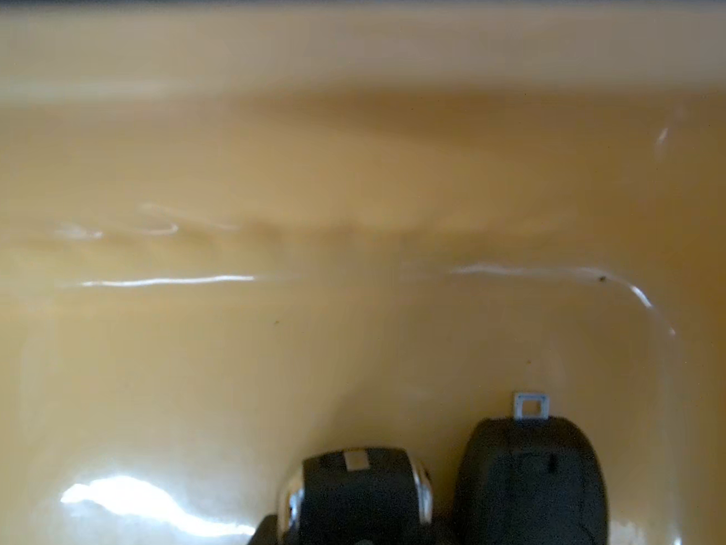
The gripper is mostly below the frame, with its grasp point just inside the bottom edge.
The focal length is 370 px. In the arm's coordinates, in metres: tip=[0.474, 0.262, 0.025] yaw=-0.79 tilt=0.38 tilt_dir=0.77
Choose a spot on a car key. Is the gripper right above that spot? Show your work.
Car key: pixel (358, 533)
Going straight down, the gripper lands at: (369, 532)
Error right in the picture ≈ -0.002 m
Error up in the picture ≈ 0.012 m
Picture right, in the arm's axes = (cos(yaw), sin(yaw)) = (cos(-0.79), sin(-0.79)) = (0.704, -0.710)
Picture up, in the arm's axes = (-sin(yaw), cos(yaw)) = (0.710, 0.704)
Move = error right × picture right + error up × picture up = -0.002 × (0.704, -0.710) + 0.012 × (0.710, 0.704) = (0.007, 0.010) m
New position = tip + move = (0.474, 0.262) + (0.007, 0.010) = (0.481, 0.272) m
Length of the move = √(0.007² + 0.010²) = 0.012 m
Lined up (within 0.02 m)? 0.012 < 0.02, so yes
